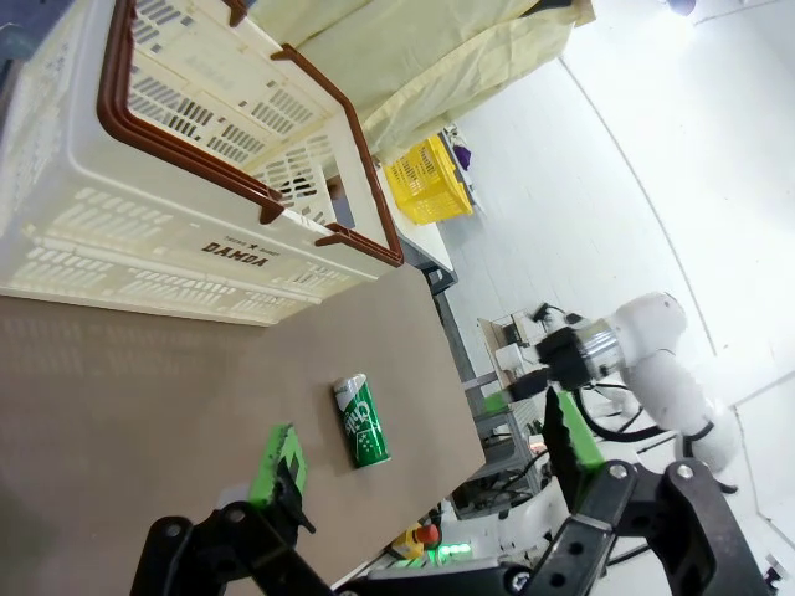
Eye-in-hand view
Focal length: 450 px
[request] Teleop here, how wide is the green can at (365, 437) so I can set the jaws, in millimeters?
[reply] about 49 millimeters
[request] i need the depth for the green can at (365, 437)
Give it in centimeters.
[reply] about 62.2 centimeters
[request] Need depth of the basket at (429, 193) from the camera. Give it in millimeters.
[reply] about 1431 millimeters
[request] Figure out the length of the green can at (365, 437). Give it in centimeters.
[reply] about 12.9 centimeters
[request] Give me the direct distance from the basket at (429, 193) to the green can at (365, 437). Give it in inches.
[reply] about 39.0 inches
